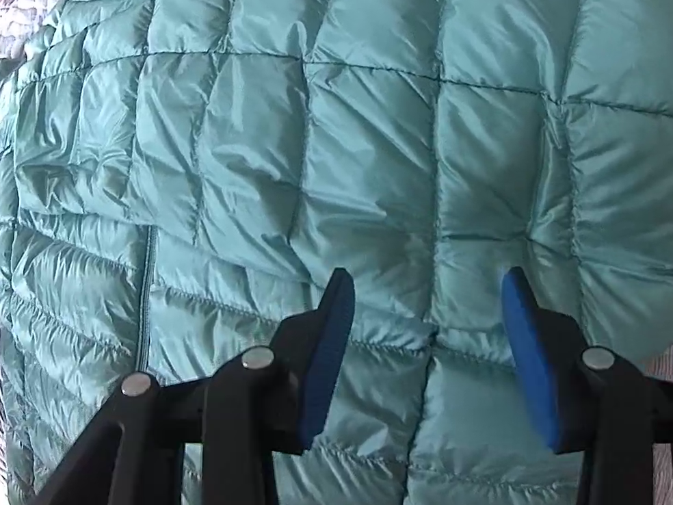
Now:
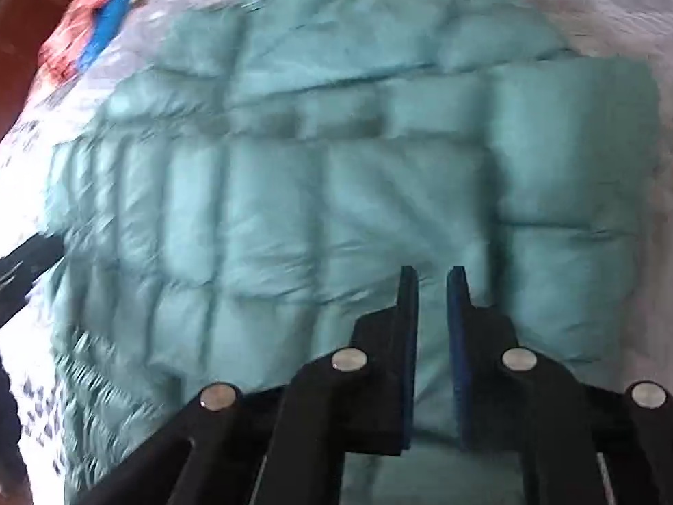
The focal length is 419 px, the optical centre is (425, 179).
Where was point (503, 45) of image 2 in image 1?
out of view
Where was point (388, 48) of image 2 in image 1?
out of view
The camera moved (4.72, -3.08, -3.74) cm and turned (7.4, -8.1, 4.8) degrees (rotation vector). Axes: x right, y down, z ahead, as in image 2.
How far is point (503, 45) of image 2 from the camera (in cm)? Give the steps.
In image 1: out of view, so can't triangulate
Estimated depth ~ 19.7 cm
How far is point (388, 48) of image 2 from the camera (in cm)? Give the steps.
In image 1: out of view, so can't triangulate
Estimated depth ~ 21.8 cm
